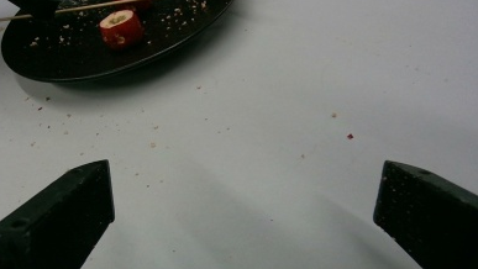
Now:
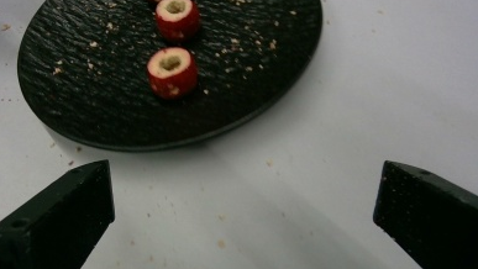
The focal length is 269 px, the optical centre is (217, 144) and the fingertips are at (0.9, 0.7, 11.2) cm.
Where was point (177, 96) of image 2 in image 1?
[124, 46]
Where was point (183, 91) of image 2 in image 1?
[128, 41]
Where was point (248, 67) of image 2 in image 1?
[184, 21]
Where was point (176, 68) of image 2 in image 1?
[121, 21]
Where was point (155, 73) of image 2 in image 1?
[104, 26]
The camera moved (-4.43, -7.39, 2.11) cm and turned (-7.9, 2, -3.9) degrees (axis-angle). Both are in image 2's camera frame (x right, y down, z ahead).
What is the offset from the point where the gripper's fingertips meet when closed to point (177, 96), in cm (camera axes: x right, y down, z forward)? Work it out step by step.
In image 1: (124, 46)
Lens distortion: small
With the camera's turn undone = (124, 46) rotated by (7.9, -2, 3.9) degrees = (116, -7)
Parallax in y = -7 - 96 = -103 px
Pixels from centre = -7 - 144 = -151 px
Depth = (focal length × move down - pixels from centre × move ahead) / parallax = (269 × (-7.39) - (-151) × 2.11) / (-103) = (-1987.91 - (-318.61)) / (-103) = -1669.3 / (-103) = 16.2 cm
Right of the camera = (x - centre x) × depth / focal length = (177 - 217) × 16.2 / 269 = -2.4 cm
Down from the camera = (y - centre y) × depth / focal length = (96 - 144) × 16.2 / 269 = -2.9 cm
Offset = (right, down, depth) - fingertips = (-2.4, -2.9, 16.2) - (0.9, 0.7, 11.2) = (-3.3, -3.6, 5.0) cm
Would closing now pinch that exact spot? no
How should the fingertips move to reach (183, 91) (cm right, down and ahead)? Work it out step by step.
In image 1: (128, 41)
Lens distortion: small
With the camera's turn undone = (128, 41) rotated by (7.9, -2, 3.9) degrees = (120, -13)
Parallax in y = -13 - 91 = -104 px
Pixels from centre = -13 - 144 = -157 px
Depth = (focal length × move down - pixels from centre × move ahead) / parallax = (269 × (-7.39) - (-157) × 2.11) / (-104) = (-1987.91 - (-331.27)) / (-104) = -1656.64 / (-104) = 15.9 cm
Right of the camera = (x - centre x) × depth / focal length = (183 - 217) × 15.9 / 269 = -2.0 cm
Down from the camera = (y - centre y) × depth / focal length = (91 - 144) × 15.9 / 269 = -3.1 cm
Offset = (right, down, depth) - fingertips = (-2.0, -3.1, 15.9) - (0.9, 0.7, 11.2) = (-2.9, -3.8, 4.7) cm
Would closing now pinch that exact spot? no
